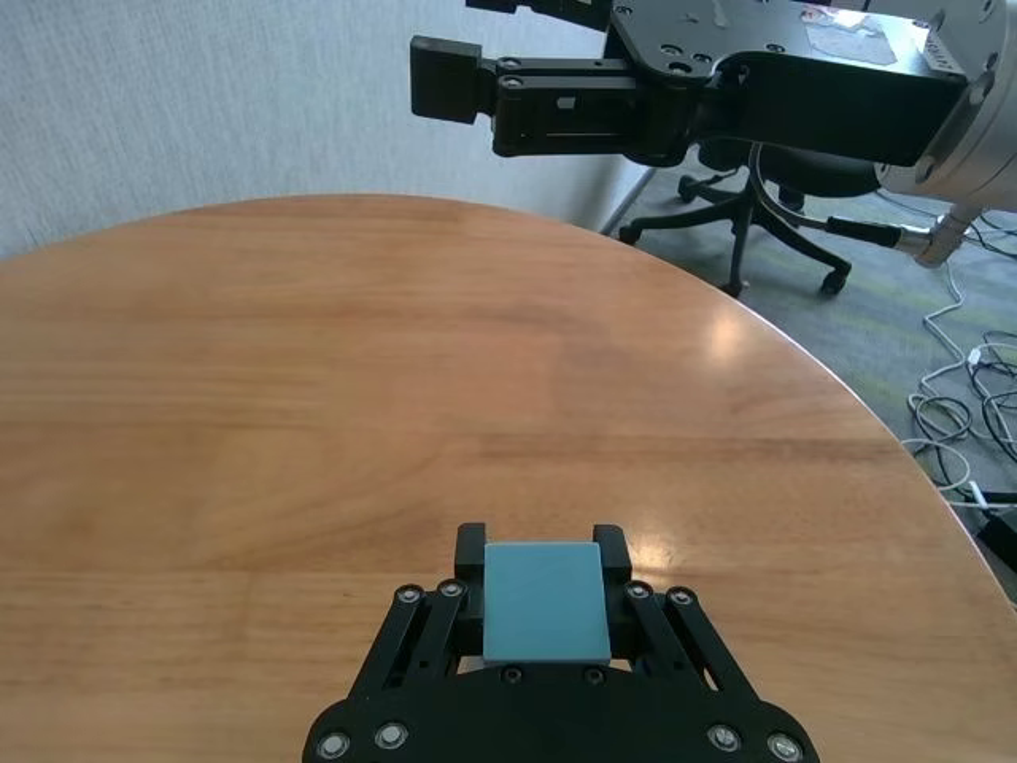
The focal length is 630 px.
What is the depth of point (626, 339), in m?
0.367
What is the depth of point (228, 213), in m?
0.437
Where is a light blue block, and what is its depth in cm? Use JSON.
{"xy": [545, 615], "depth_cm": 13.9}
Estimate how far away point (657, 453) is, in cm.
30.6
